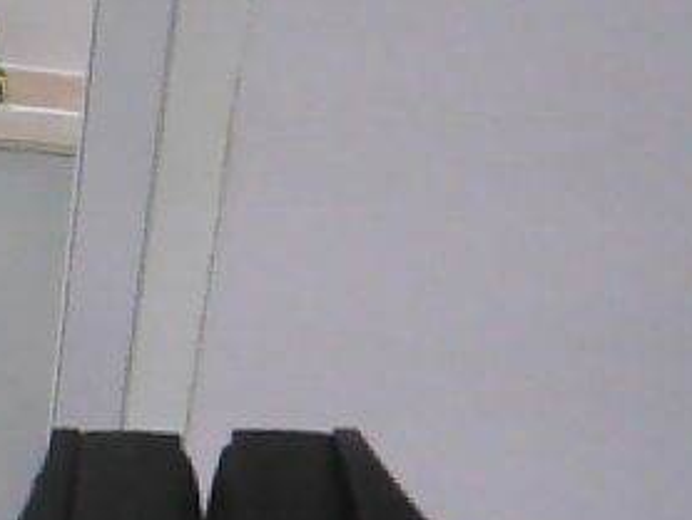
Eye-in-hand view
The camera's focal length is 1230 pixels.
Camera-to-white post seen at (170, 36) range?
Roughly 505 mm.
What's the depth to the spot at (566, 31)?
Roughly 543 mm.
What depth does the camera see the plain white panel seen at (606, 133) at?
Roughly 566 mm.
